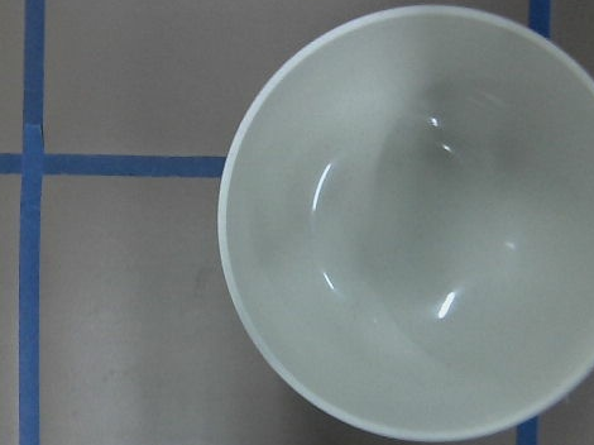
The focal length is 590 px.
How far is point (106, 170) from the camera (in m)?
0.277
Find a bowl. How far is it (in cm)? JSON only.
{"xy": [432, 197], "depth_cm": 27.1}
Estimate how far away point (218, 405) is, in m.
0.282
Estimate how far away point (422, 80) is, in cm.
24.6
